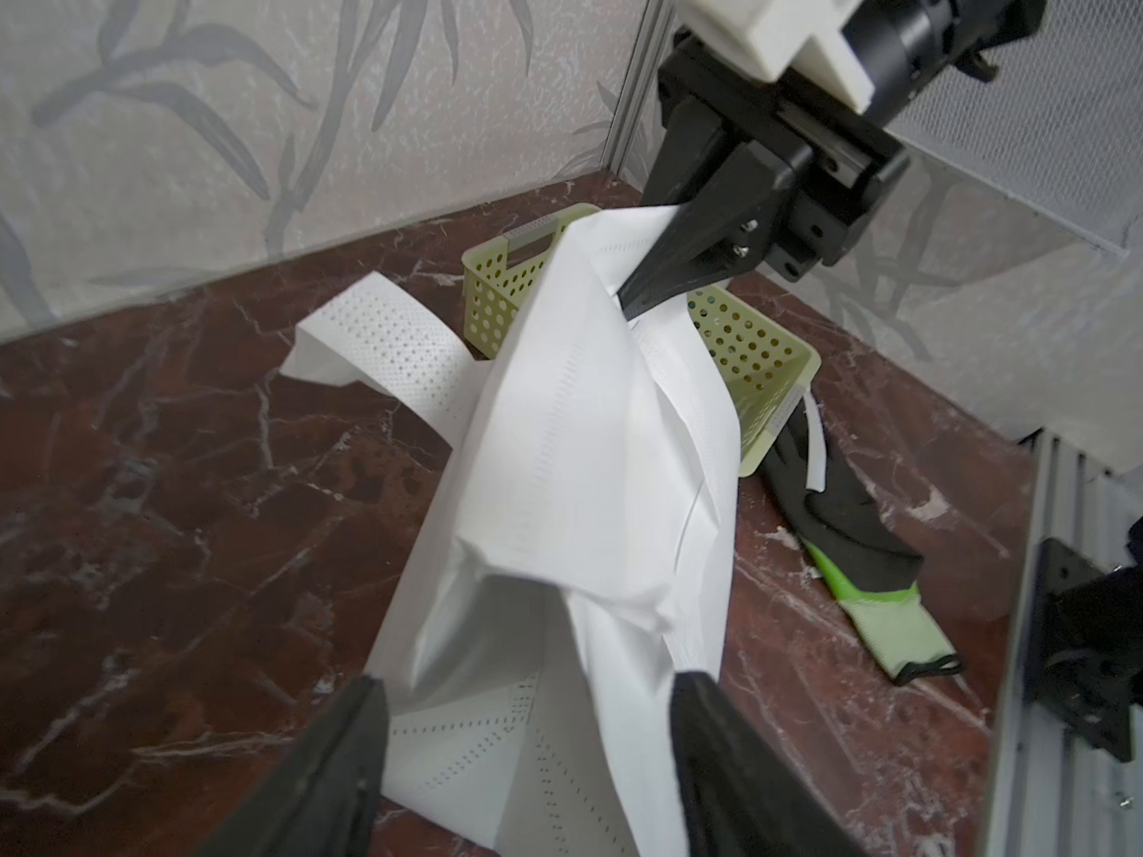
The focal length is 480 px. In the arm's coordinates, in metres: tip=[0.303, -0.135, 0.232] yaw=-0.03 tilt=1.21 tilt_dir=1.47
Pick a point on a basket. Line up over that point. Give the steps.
Basket: pixel (488, 290)
Going straight down, the gripper lands at: (446, 812)
Offset right in the picture ≈ -0.005 m, after correcting for the viewing angle (in raw pixels, the point is right of the landing spot)
Offset up in the picture ≈ 0.341 m
Picture right, in the arm's axes = (cos(yaw), sin(yaw)) = (cos(-0.03), sin(-0.03)) = (1.000, -0.030)
Picture up, in the arm's axes = (-sin(yaw), cos(yaw)) = (0.030, 1.000)
Move = offset right * picture right + offset up * picture up = -0.005 * (1.000, -0.030) + 0.341 * (0.030, 1.000) = (0.005, 0.341) m
Goal = tip + move = (0.303, -0.135) + (0.005, 0.341) = (0.308, 0.206) m
Distance to move = sqrt(0.005^2 + 0.341^2) = 0.341 m
Lined up before moving (within 0.02 m)? 0.341 >= 0.02, so no
